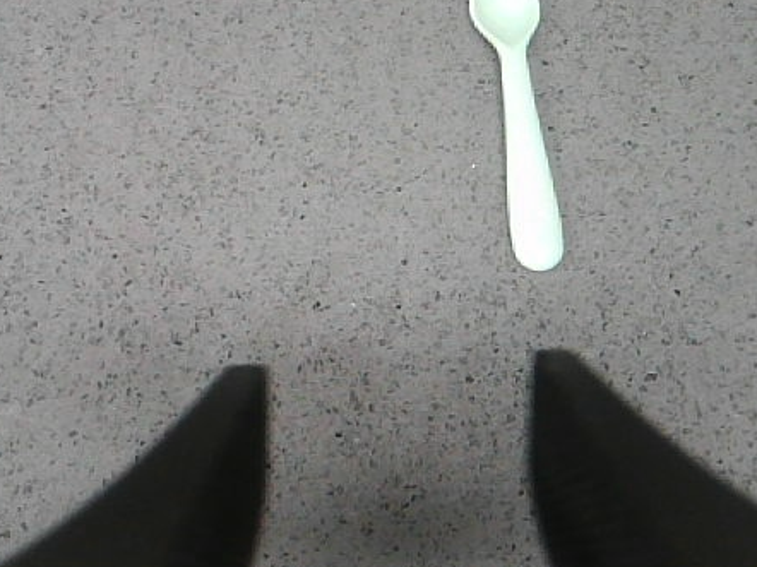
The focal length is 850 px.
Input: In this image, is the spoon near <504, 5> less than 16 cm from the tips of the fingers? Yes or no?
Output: No
